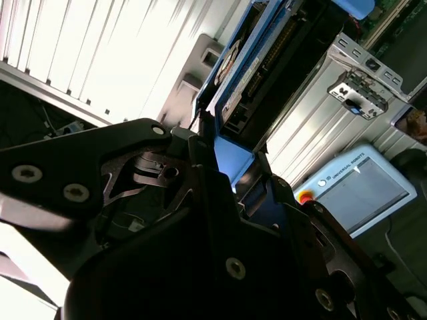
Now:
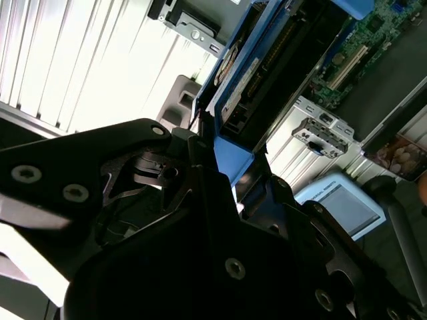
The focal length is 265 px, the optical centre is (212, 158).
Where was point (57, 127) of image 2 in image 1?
[68, 94]
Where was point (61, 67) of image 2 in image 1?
[74, 27]
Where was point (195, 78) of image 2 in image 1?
[217, 38]
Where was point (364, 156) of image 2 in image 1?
[395, 126]
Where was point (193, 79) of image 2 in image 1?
[216, 39]
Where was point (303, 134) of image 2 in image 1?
[340, 90]
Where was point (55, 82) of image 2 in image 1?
[66, 44]
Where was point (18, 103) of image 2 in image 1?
[27, 67]
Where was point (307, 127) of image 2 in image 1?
[345, 81]
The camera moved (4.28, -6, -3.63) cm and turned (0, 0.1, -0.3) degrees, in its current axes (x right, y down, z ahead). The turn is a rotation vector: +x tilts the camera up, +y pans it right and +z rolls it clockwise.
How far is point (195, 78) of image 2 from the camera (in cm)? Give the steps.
In image 1: (217, 38)
Lens distortion: small
Corrected for the turn = (217, 38) rotated by (0, -0.1, 0.3) degrees = (217, 38)
Parallax in y = 38 - 78 = -40 px
Pixels from centre = 38 - 158 = -120 px
Depth = (focal length × move down - pixels from centre × move ahead) / parallax = (265 × (-6) - (-120) × (-3.63)) / (-40) = (-1590 - 435.6) / (-40) = -2025.6 / (-40) = 50.6 cm
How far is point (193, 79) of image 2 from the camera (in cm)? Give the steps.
In image 1: (216, 39)
Lens distortion: small
Corrected for the turn = (216, 39) rotated by (0, -0.1, 0.3) degrees = (216, 39)
Parallax in y = 39 - 79 = -40 px
Pixels from centre = 39 - 158 = -119 px
Depth = (focal length × move down - pixels from centre × move ahead) / parallax = (265 × (-6) - (-119) × (-3.63)) / (-40) = (-1590 - 431.97) / (-40) = -2021.97 / (-40) = 50.5 cm
